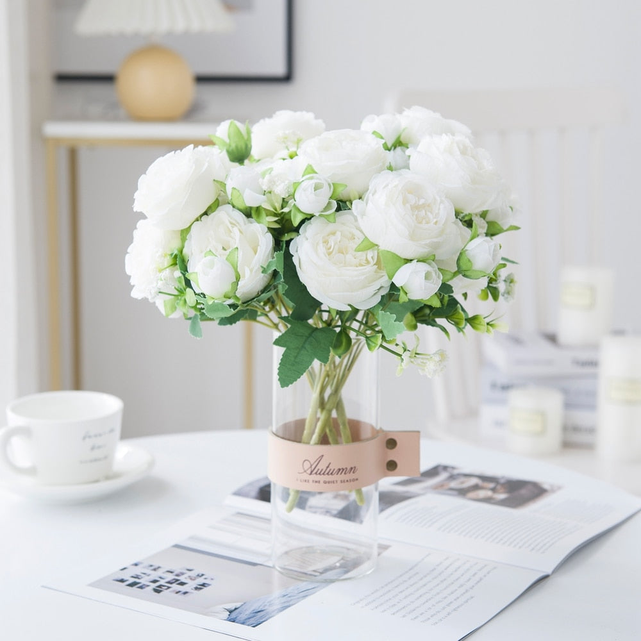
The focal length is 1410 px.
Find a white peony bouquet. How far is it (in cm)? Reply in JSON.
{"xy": [324, 234], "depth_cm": 111.5}
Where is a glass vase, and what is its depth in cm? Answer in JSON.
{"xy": [335, 486], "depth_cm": 117.7}
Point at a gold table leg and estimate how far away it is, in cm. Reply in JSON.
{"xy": [54, 270], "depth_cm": 207.4}
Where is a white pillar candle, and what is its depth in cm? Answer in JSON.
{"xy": [585, 306], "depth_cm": 174.8}
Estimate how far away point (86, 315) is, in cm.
230.9
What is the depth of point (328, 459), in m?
1.17
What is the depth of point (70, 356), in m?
2.32
